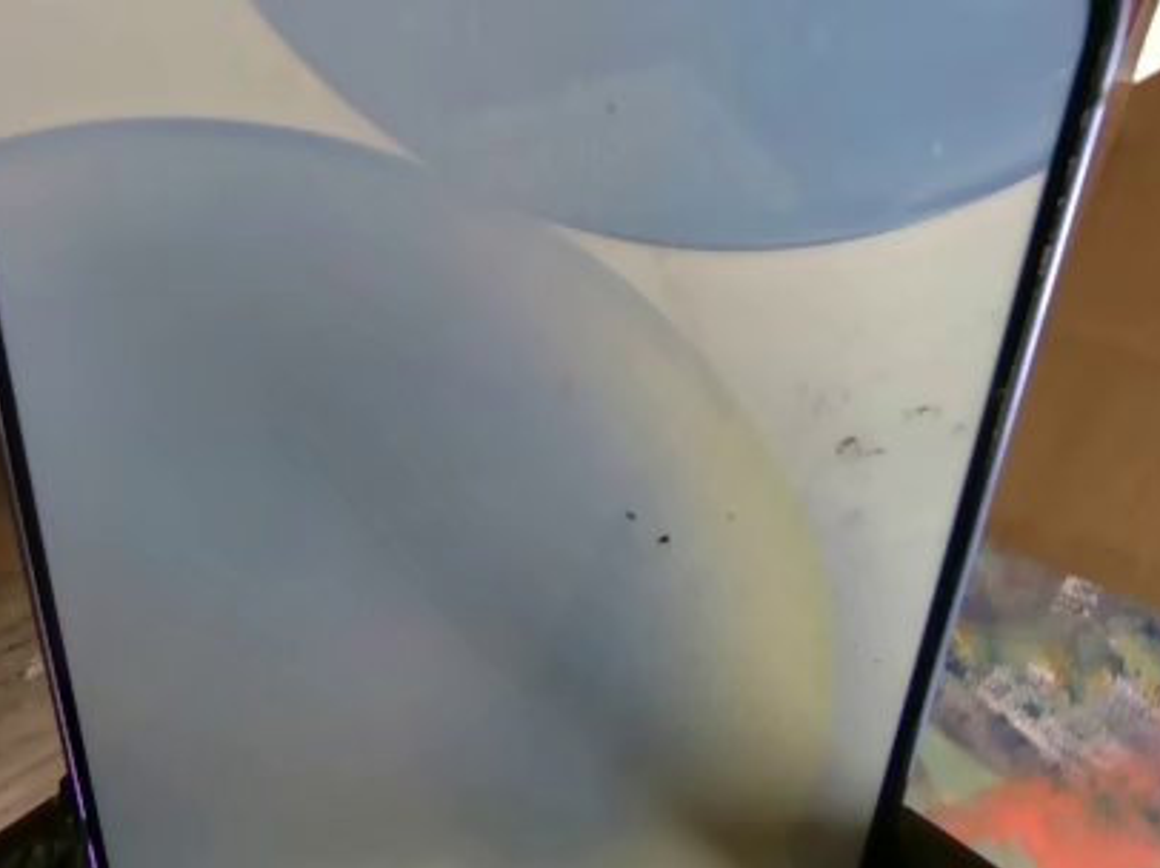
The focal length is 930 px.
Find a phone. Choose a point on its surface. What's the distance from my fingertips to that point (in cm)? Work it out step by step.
Where the fingertips would meet: at (482, 844), depth: about 9.5 cm
Phone: at (510, 301), depth: about 6.6 cm
Ahead = object depth - fingertip depth = 6.6 - 9.5 = -2.9 cm
Right of the fingertips: about 0.2 cm
Down from the fingertips: about -4.9 cm
Straight-line distance = sqrt(ahead^2 + right^2 + down^2) = sqrt((-2.9)^2 + 0.2^2 + (-4.9)^2) = 5.7 cm
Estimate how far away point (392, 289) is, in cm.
6.6
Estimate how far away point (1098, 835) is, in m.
0.947
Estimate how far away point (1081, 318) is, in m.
0.769
